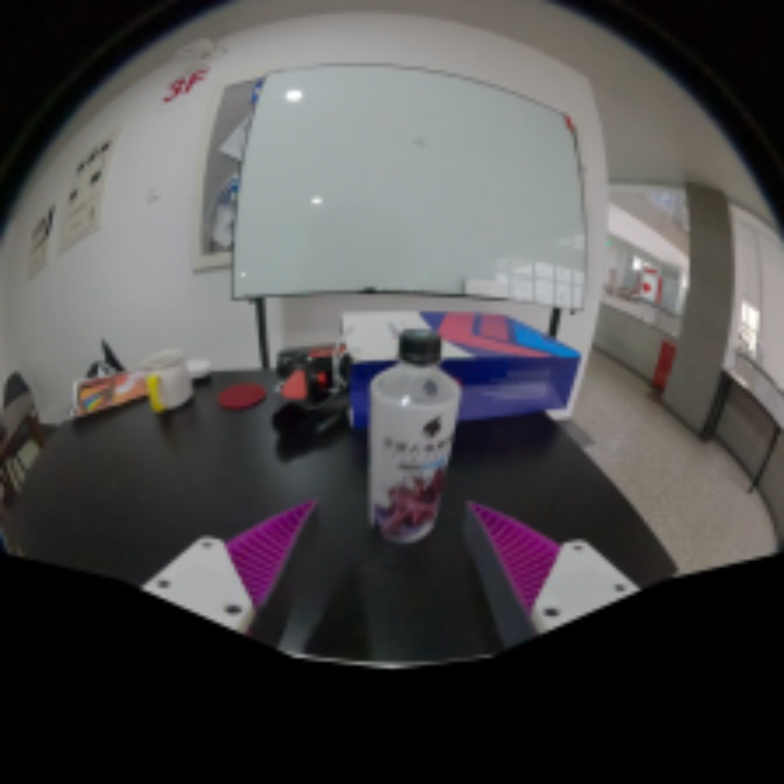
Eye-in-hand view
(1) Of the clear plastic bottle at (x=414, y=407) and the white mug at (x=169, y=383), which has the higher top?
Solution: the clear plastic bottle
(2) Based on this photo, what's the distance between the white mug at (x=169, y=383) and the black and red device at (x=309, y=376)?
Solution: about 249 mm
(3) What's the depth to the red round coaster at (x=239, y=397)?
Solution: about 484 mm
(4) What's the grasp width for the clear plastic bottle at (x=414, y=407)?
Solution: about 59 mm
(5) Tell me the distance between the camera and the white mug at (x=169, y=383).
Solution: about 411 mm
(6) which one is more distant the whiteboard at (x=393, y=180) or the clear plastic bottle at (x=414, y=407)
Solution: the whiteboard
